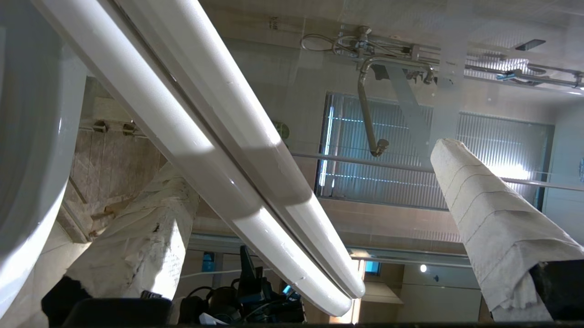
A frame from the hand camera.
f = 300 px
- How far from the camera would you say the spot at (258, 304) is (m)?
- 0.602 m
